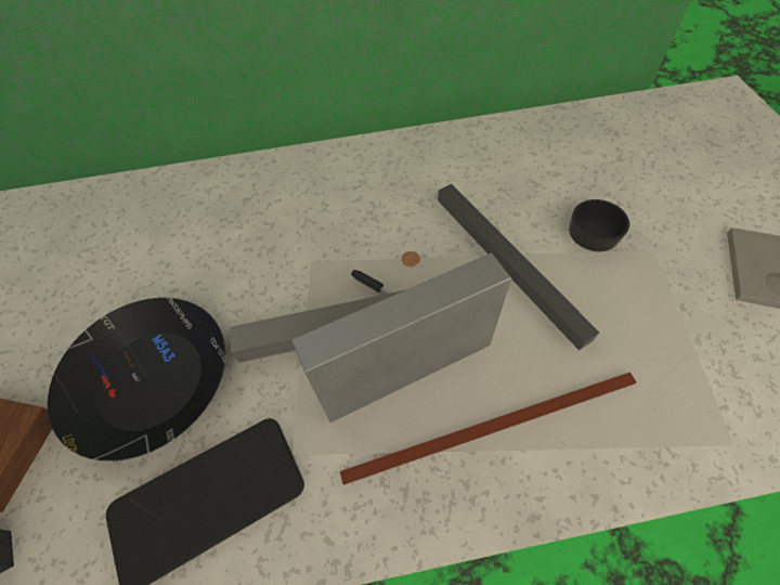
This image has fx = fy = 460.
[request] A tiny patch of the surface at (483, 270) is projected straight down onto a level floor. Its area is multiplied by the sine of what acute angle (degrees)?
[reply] 90
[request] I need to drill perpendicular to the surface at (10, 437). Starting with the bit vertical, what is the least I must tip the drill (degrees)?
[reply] 0
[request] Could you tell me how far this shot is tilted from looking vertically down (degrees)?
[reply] 33
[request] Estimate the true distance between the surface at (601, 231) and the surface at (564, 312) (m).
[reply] 0.129
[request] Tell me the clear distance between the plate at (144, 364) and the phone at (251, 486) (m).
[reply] 0.021
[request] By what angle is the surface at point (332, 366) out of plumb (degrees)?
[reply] 1
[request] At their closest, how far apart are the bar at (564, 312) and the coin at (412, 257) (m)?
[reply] 0.064
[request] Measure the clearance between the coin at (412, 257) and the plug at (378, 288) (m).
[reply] 0.036
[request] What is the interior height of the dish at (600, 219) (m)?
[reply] 0.018
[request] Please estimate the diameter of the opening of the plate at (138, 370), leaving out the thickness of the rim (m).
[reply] 0.155
